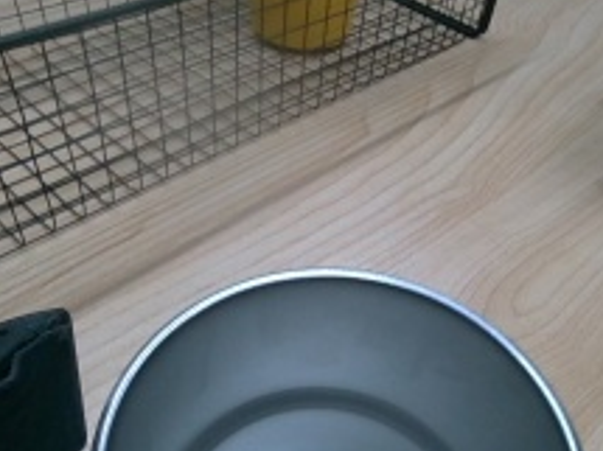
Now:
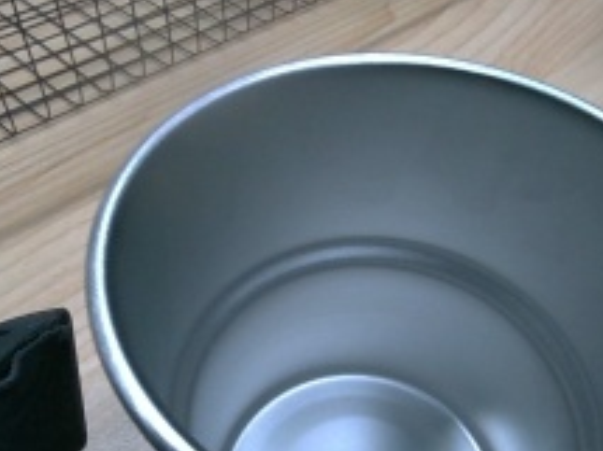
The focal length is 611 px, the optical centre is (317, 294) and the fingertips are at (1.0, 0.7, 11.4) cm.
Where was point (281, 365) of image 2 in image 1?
out of view
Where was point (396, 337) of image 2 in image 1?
out of view
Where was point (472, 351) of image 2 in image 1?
out of view
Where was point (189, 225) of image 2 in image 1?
[169, 400]
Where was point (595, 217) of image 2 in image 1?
[490, 399]
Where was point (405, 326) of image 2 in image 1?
out of view
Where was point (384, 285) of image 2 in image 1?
[335, 421]
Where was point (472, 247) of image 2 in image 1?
[401, 401]
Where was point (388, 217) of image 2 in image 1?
[335, 373]
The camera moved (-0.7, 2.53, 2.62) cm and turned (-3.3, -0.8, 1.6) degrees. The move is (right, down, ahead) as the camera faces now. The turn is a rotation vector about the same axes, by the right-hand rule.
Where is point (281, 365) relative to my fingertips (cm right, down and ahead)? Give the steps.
Same point in image 1: out of view, so can't triangulate
Depth ~ 14.2 cm
Right of the camera = (x - centre x) * depth / focal length = (281 - 317) * 14.2 / 611 = -0.8 cm
Down from the camera = (y - centre y) * depth / focal length = (365 - 294) * 14.2 / 611 = 1.7 cm
From the fingertips = (right, down, depth) - fingertips = (-0.8, 1.7, 14.2) - (1.0, 0.7, 11.4) = (-1.8, 1.0, 2.8) cm
Between the fingers? no
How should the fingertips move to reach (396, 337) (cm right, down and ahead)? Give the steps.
Same point in image 1: out of view, so can't triangulate
Depth ~ 14.0 cm
Right of the camera = (x - centre x) * depth / focal length = (396 - 317) * 14.0 / 611 = 1.8 cm
Down from the camera = (y - centre y) * depth / focal length = (337 - 294) * 14.0 / 611 = 1.0 cm
From the fingertips = (right, down, depth) - fingertips = (1.8, 1.0, 14.0) - (1.0, 0.7, 11.4) = (0.8, 0.3, 2.6) cm
Between the fingers? no
